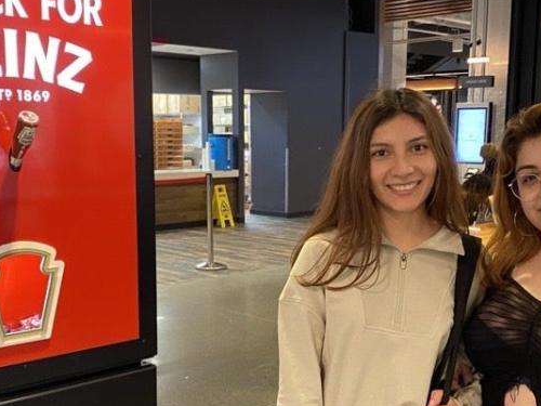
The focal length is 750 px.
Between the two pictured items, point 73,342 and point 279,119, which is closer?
point 73,342

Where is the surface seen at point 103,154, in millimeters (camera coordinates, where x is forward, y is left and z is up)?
(2686, 591, 170)

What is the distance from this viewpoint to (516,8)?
9490 mm

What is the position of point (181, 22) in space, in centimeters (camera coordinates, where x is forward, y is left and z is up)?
(1072, 125, 251)

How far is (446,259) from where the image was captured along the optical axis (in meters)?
1.41

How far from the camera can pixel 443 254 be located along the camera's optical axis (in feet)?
4.64

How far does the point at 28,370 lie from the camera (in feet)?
8.35

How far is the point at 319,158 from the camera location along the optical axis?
517 inches

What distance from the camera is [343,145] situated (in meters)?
1.45

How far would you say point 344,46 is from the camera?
1313cm

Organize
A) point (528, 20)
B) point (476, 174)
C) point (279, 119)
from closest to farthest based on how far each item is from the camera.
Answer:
point (476, 174) → point (528, 20) → point (279, 119)

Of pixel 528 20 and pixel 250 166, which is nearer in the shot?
pixel 528 20

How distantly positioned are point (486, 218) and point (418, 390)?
11.6ft

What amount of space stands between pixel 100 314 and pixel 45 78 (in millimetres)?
847

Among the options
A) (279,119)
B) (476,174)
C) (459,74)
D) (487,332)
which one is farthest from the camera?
(459,74)

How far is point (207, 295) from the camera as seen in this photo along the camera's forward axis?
6.93m

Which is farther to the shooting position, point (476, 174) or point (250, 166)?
point (250, 166)

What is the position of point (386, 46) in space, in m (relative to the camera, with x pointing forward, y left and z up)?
(14.60, -2.22, 2.98)

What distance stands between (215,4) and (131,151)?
8.79m

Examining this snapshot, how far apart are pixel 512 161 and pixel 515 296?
0.26 meters

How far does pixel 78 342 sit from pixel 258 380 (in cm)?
207

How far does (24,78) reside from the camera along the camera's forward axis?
246 centimetres

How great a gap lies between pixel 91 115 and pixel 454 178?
1.56 meters
